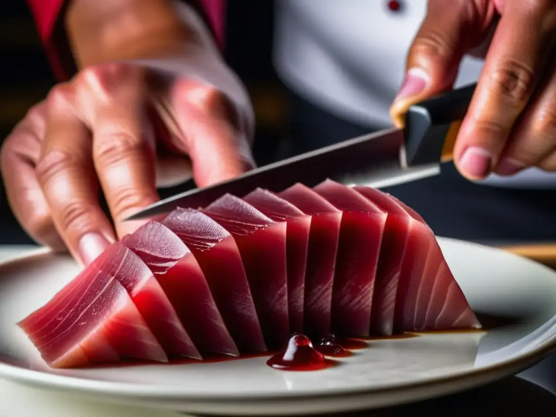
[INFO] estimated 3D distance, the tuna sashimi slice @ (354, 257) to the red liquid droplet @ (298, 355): 0.060m
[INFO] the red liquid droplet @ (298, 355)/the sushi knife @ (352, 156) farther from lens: The sushi knife
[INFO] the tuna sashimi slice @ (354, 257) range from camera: 0.487m
